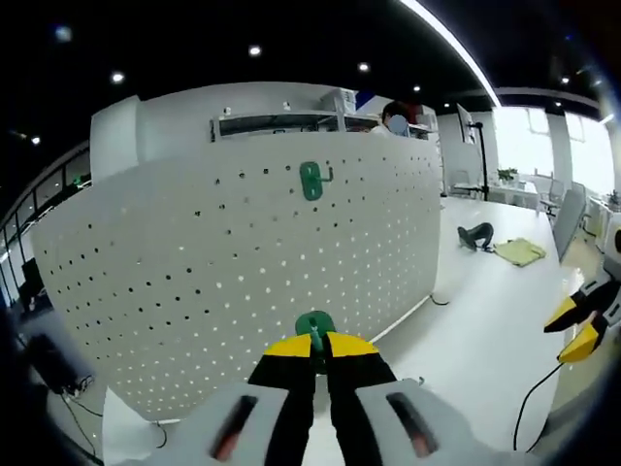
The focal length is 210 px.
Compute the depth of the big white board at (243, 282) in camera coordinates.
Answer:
21 centimeters
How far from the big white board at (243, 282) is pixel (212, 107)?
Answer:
276 centimeters
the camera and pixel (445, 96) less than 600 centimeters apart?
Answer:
yes
